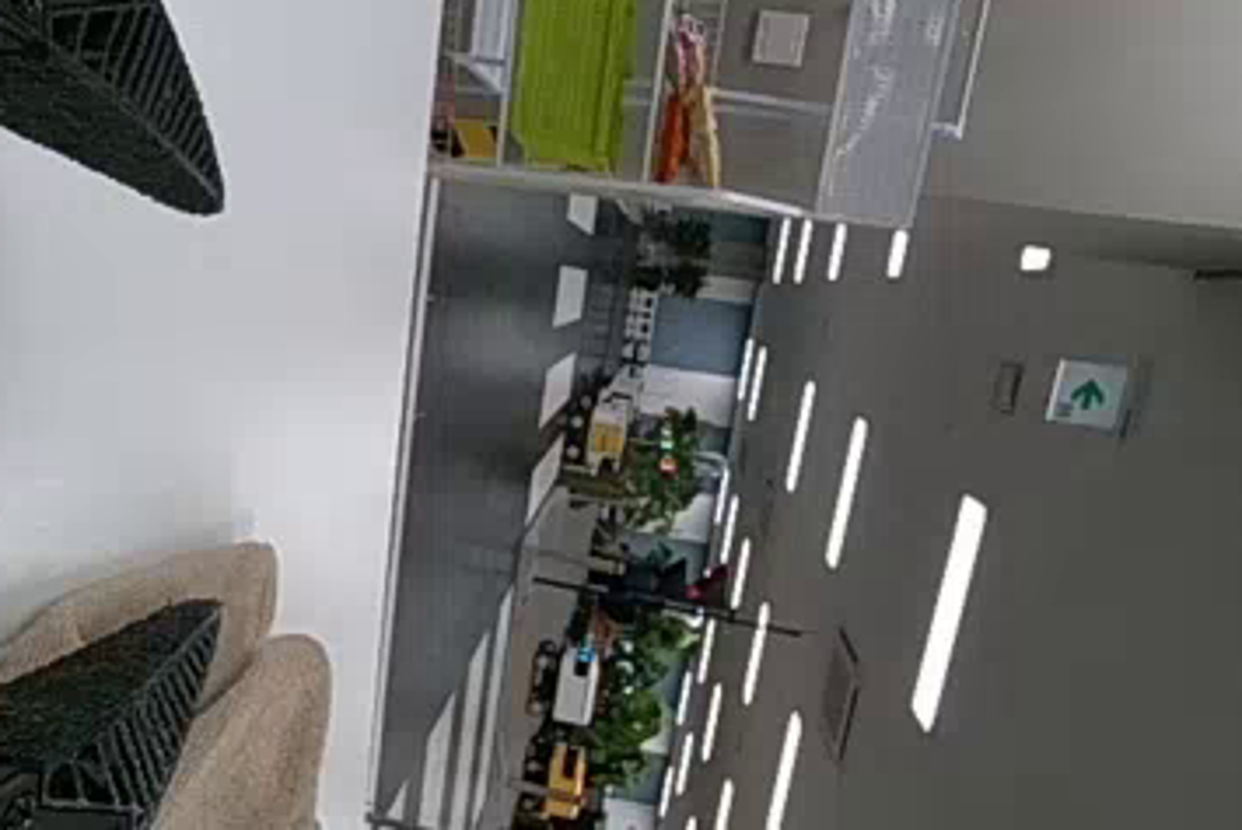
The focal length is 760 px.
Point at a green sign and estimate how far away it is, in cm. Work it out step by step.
Position in the image: (1089, 397)
Edges: (1082, 424), (1094, 362)
Apparent size = √((1094 − 1082)² + (424 − 362)²) = 63 px
Actual size ≈ 22.8 cm
Distance = focal length × actual size ÷ apparent size = 760 × 22.8 ÷ 63 = 275.0 cm
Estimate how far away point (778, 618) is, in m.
8.303
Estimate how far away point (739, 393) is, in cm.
1146.7
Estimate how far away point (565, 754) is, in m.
8.988
